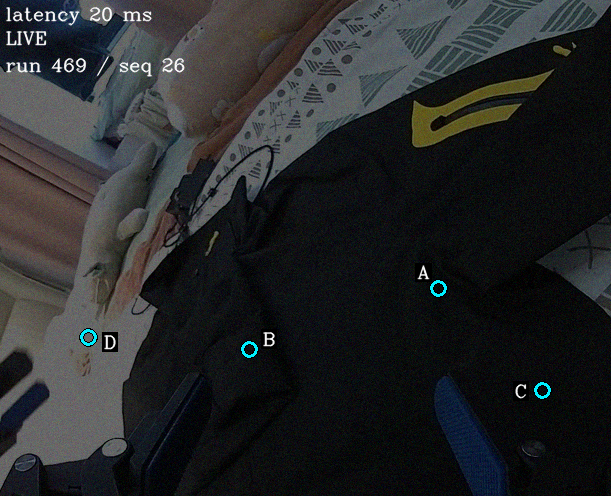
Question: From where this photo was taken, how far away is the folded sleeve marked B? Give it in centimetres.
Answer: Around 28.3 centimeters.

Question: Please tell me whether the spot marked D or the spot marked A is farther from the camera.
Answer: Farther: the spot marked D

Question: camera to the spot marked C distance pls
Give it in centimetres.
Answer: About 11.4 centimeters.

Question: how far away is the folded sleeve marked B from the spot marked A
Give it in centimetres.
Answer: Roughly 17.3 centimeters in a straight line.

